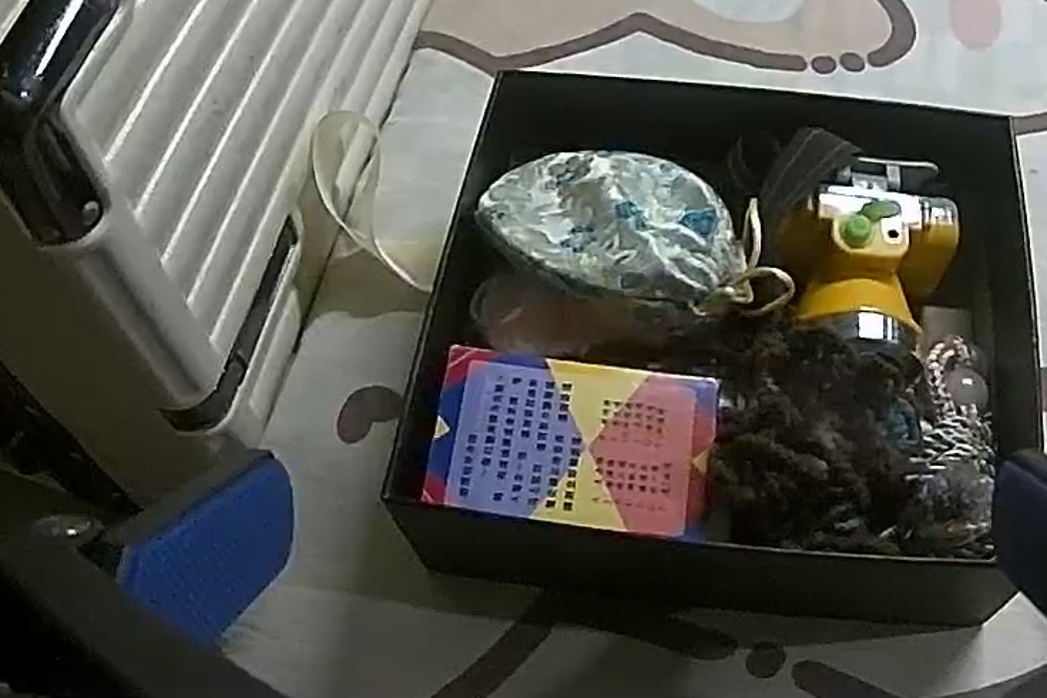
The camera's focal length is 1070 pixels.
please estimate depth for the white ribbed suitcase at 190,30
307 mm.

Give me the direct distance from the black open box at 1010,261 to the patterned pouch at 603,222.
I'd say 143 mm.

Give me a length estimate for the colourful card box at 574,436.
Best guess, 87 mm.

